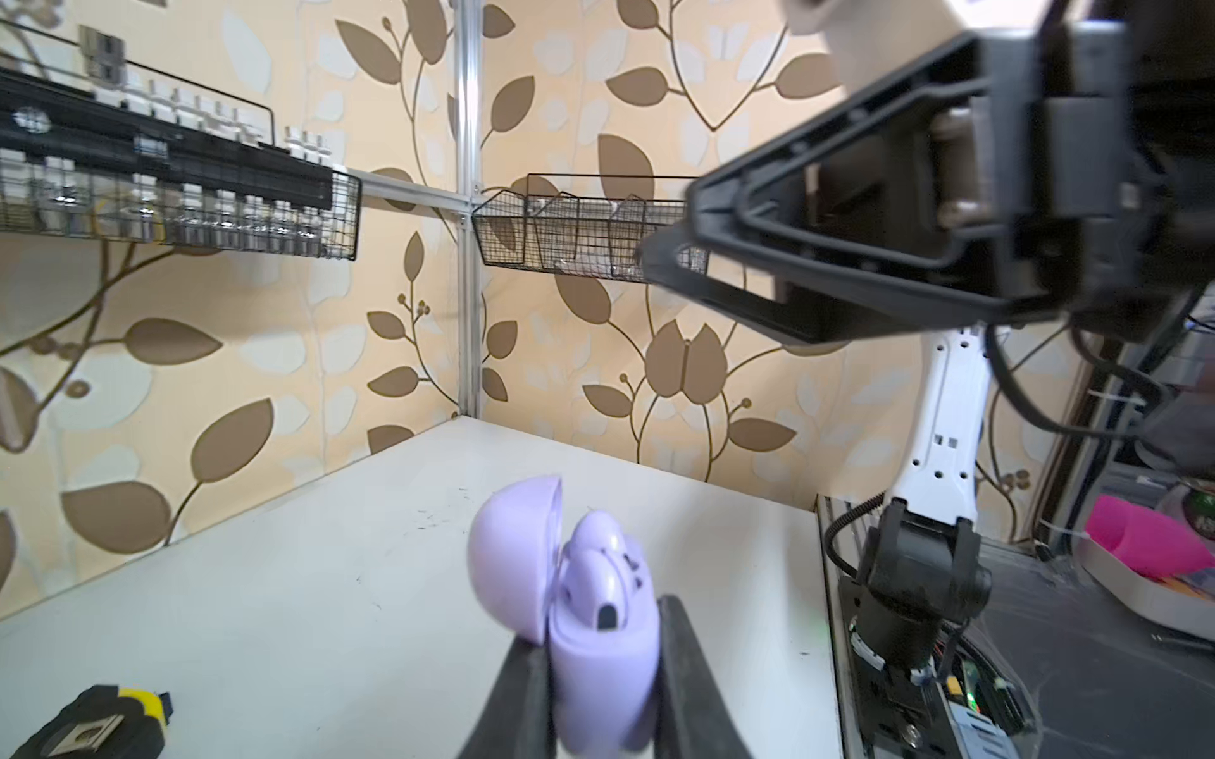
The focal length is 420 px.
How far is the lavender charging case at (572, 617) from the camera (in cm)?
7.4
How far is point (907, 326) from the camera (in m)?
0.135
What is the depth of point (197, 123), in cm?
35.0
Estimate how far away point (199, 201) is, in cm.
36.5
